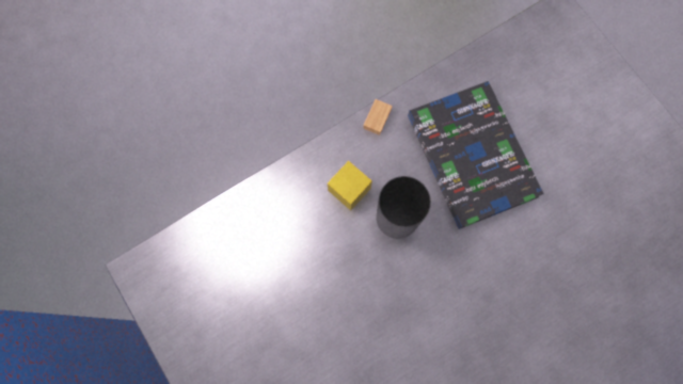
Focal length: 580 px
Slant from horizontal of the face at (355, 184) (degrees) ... 0
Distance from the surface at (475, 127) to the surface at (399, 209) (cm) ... 16.0
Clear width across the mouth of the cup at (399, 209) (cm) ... 6.3
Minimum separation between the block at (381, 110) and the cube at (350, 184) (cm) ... 6.5
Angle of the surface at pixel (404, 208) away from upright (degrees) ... 90
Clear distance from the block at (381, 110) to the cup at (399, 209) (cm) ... 9.4
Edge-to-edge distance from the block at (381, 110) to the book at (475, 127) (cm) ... 2.5
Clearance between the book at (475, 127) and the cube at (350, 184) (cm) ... 9.1
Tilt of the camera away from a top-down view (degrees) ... 14
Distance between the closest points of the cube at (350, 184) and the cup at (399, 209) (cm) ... 2.4
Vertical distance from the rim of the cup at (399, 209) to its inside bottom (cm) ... 9.9
